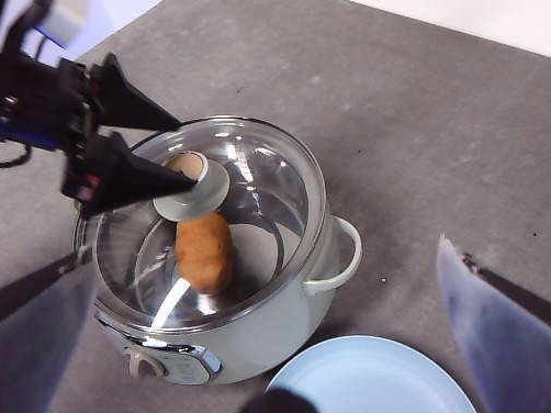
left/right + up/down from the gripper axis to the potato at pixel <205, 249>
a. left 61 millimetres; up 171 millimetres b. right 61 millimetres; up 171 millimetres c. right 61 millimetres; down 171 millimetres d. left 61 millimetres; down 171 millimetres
d. left 61 millimetres; down 171 millimetres
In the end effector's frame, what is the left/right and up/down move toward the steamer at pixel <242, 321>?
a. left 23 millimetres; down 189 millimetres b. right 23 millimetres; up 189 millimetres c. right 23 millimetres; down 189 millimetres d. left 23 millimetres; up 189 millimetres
a. left 23 millimetres; down 189 millimetres
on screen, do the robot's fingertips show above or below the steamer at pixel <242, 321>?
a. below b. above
b. above
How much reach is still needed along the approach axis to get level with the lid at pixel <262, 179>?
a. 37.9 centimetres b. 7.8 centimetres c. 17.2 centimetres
a. 37.9 centimetres
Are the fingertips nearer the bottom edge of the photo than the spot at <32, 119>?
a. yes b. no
a. yes
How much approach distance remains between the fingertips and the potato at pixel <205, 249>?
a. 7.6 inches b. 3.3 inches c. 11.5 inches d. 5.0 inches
c. 11.5 inches
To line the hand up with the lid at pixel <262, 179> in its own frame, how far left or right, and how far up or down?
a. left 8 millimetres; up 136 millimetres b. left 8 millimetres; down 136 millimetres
b. left 8 millimetres; down 136 millimetres
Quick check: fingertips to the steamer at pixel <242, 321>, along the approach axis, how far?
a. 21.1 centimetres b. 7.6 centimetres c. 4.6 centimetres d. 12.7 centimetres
a. 21.1 centimetres
